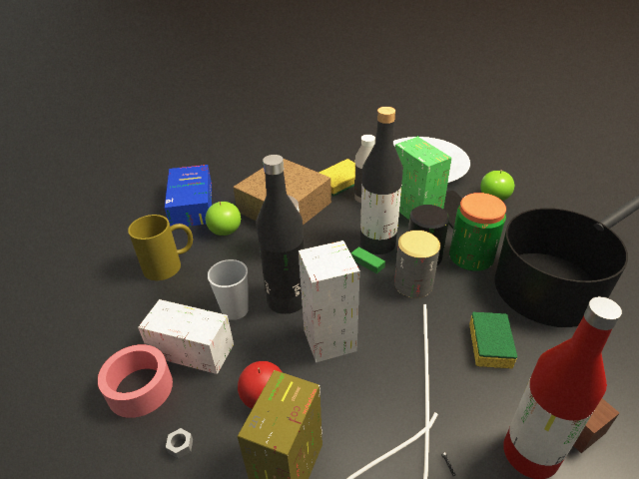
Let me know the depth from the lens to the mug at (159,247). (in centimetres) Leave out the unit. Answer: 92.9
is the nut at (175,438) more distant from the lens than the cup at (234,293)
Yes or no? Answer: No.
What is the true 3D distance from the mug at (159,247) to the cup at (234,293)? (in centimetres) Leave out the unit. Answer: 19.4
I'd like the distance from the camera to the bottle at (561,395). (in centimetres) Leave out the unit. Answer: 54.7
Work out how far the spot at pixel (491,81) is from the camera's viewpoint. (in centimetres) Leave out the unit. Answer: 167.8
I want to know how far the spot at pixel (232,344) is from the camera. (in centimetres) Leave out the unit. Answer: 84.3
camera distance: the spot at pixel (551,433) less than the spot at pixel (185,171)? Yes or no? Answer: Yes.
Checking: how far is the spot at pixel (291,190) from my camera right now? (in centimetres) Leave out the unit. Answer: 108.0
